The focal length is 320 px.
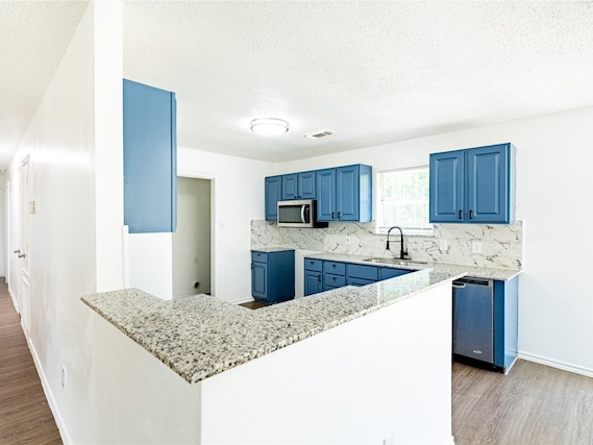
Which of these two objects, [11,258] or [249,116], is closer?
[249,116]

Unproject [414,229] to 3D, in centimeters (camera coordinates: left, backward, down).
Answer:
(-150, -419, 9)

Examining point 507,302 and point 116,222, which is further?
point 507,302

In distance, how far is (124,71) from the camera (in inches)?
85.8

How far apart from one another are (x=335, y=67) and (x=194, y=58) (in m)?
0.92

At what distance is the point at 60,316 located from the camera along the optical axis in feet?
6.41

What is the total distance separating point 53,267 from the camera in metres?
2.14

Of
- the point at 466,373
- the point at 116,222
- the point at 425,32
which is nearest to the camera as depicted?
the point at 116,222

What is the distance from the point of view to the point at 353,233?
4791mm

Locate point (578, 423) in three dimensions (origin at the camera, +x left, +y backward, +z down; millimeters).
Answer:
(-1943, -2291, 1386)

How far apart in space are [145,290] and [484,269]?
3.22m

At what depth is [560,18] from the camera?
1.68 meters

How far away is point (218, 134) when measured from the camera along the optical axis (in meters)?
3.90

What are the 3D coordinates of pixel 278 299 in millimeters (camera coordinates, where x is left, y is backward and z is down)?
(291, -5201, 1242)

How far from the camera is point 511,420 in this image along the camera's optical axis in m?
2.31

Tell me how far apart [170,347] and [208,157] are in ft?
14.6

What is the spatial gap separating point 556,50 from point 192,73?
230 centimetres

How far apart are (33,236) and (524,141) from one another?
483 cm

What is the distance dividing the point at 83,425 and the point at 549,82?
3667 millimetres

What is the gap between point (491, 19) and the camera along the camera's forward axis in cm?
167

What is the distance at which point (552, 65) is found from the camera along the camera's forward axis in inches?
85.5

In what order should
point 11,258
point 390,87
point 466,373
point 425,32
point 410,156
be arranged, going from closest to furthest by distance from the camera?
point 425,32
point 390,87
point 466,373
point 410,156
point 11,258

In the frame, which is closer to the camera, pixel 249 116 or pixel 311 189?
pixel 249 116
